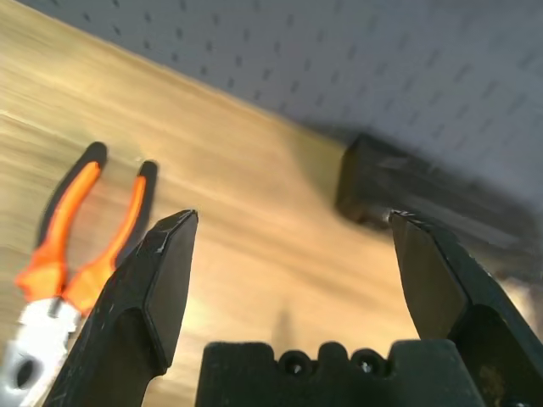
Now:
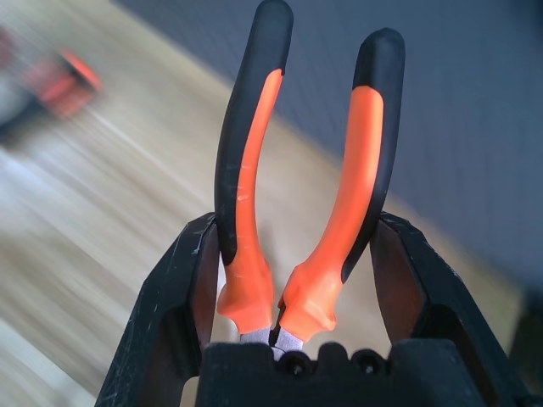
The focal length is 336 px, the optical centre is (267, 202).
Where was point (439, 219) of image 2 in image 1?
[258, 110]
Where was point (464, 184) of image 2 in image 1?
[260, 61]
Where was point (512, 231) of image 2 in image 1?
[312, 100]
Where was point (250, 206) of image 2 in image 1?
moved
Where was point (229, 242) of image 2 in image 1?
moved
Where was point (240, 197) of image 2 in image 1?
moved
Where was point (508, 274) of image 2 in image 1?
[326, 145]
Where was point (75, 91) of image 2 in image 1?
out of view
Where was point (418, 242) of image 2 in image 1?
on the gripper
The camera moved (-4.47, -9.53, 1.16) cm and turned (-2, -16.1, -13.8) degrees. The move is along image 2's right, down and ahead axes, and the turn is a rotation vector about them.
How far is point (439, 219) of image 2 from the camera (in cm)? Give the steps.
Same point in image 1: (258, 110)
Lens distortion: small
Without the rotation = (258, 110) rotated by (2, 16.1, 13.8) degrees = (379, 105)
Parallax in y = 105 - 219 = -114 px
Pixels from centre = 105 - 202 = -97 px
Depth = (focal length × move down - pixels from centre × move ahead) / parallax = (336 × (-9.53) - (-97) × 1.16) / (-114) = (-3202.08 - (-112.52)) / (-114) = -3089.56 / (-114) = 27.1 cm
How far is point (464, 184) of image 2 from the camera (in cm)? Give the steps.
Same point in image 1: (260, 61)
Lens distortion: small
Without the rotation = (260, 61) rotated by (2, 16.1, 13.8) degrees = (395, 54)
Parallax in y = 54 - 184 = -130 px
Pixels from centre = 54 - 202 = -148 px
Depth = (focal length × move down - pixels from centre × move ahead) / parallax = (336 × (-9.53) - (-148) × 1.16) / (-130) = (-3202.08 - (-171.68)) / (-130) = -3030.4 / (-130) = 23.3 cm
